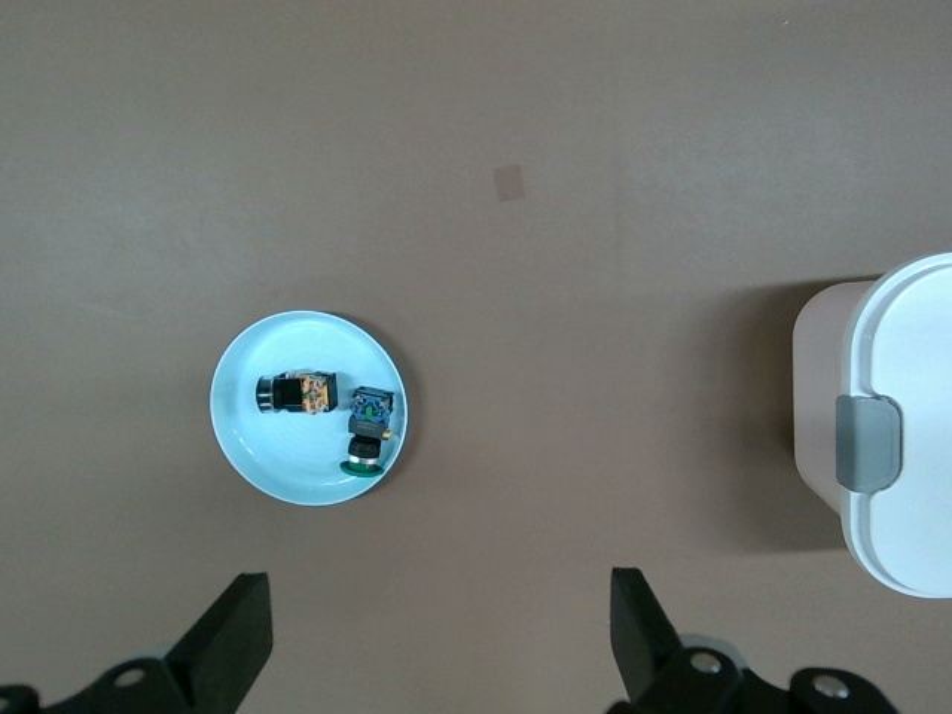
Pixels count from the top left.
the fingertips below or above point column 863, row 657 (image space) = above
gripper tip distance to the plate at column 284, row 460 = 43cm
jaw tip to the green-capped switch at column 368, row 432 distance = 37cm
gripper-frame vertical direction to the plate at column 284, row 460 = down
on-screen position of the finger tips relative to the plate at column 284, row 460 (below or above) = below
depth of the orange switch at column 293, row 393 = 51cm
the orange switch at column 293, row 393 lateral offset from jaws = 16cm to the left
